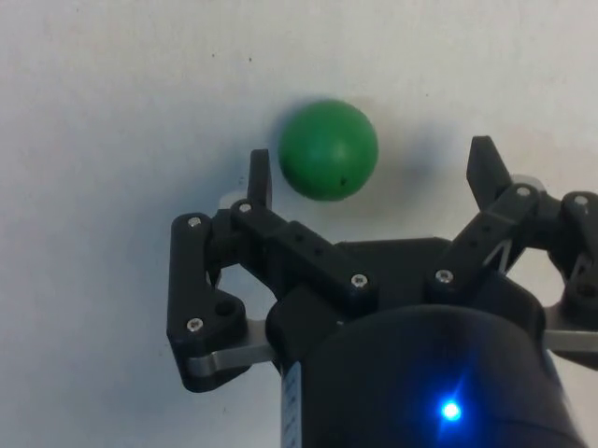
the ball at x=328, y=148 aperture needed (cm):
4.3
